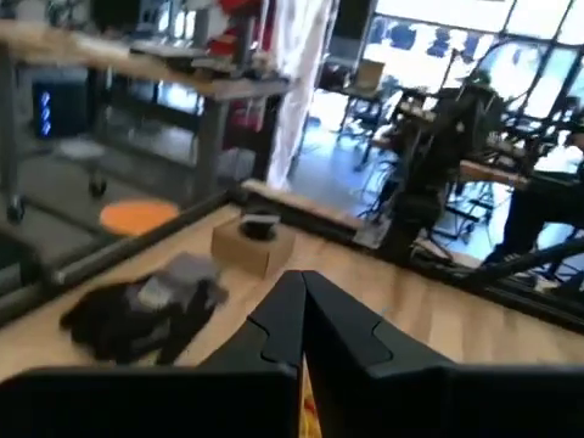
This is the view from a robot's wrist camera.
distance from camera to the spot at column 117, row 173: 197.8 cm
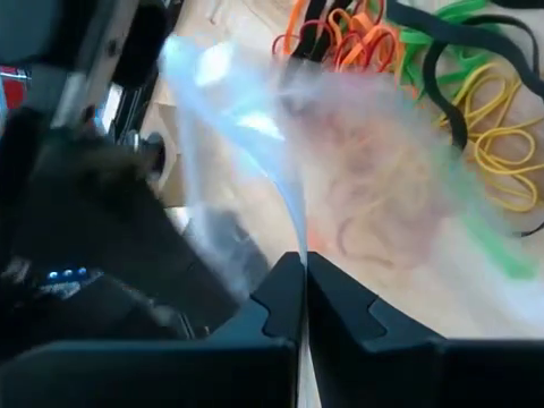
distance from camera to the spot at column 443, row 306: 27.0 cm
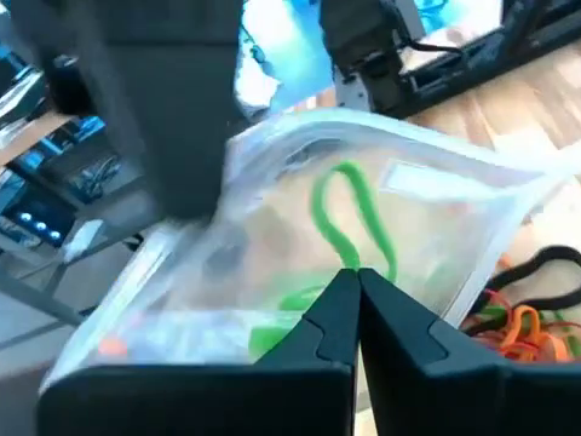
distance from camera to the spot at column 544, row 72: 41.3 cm
